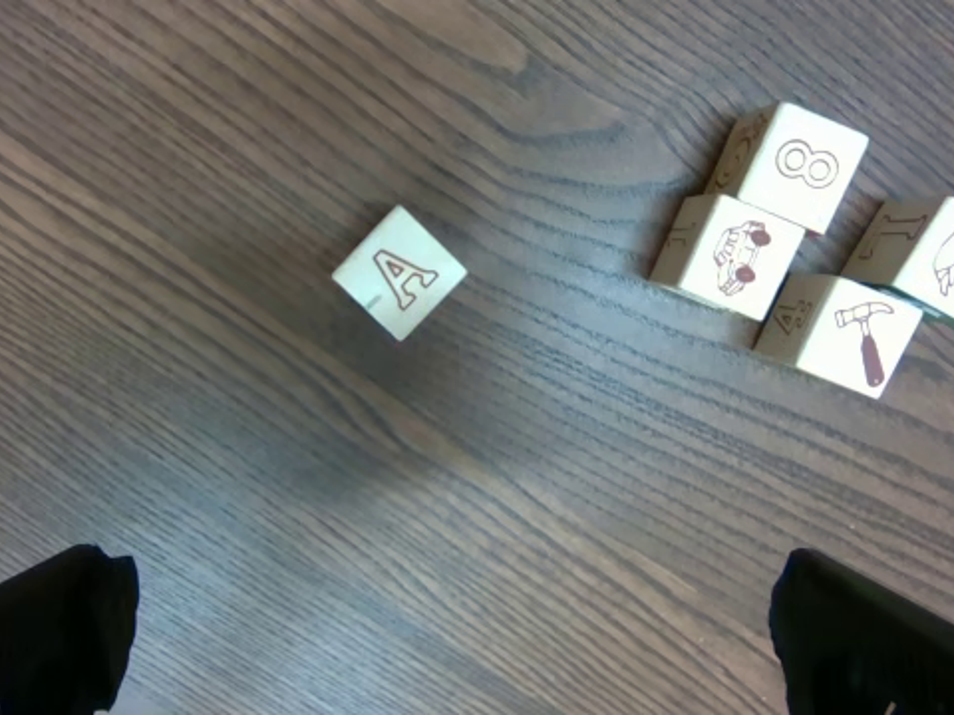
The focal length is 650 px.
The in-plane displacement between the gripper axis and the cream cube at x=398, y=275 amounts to 0.9cm to the left and 1.0cm up.
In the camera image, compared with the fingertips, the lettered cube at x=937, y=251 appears higher.
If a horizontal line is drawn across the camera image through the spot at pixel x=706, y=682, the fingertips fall above it.
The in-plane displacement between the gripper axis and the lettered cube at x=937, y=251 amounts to 15.4cm to the right and 1.7cm up.
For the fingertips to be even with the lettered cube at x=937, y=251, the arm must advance 11.8cm.
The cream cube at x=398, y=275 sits 19.3cm from the camera.
